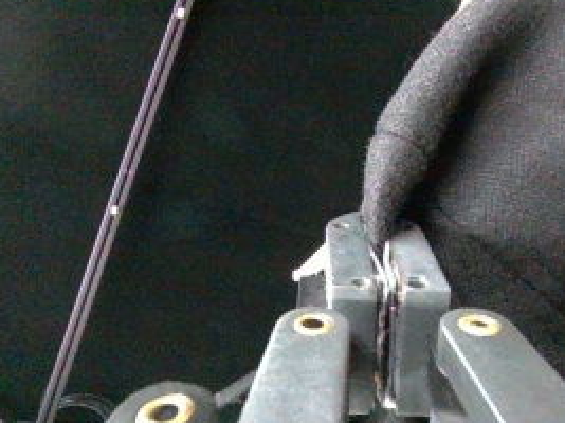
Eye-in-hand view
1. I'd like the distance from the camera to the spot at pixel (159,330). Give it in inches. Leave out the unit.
53.3
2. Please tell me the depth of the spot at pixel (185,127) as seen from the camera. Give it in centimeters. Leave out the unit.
127.2
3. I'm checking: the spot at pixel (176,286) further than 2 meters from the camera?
nope
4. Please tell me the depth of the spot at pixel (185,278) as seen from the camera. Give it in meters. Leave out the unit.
1.342
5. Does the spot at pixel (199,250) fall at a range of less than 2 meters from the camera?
yep
